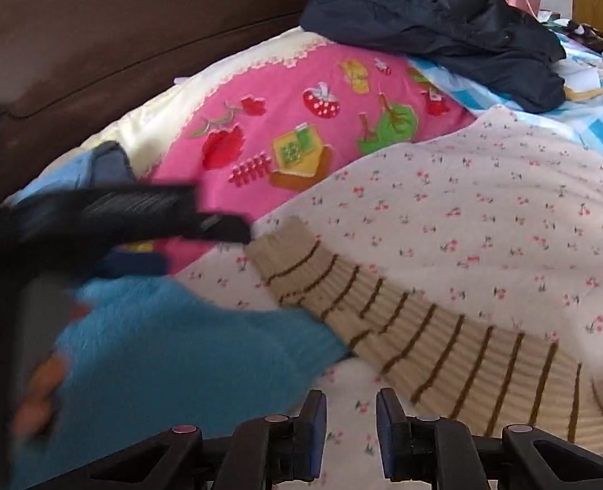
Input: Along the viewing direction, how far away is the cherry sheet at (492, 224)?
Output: roughly 15.2 inches
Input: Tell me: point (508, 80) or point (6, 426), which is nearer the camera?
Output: point (6, 426)
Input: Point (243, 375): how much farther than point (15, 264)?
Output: roughly 3.7 inches
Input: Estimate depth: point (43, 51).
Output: roughly 21.4 inches
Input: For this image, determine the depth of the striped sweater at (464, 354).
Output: roughly 10.7 inches
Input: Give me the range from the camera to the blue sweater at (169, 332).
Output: roughly 11.2 inches
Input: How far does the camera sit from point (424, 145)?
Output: roughly 20.4 inches
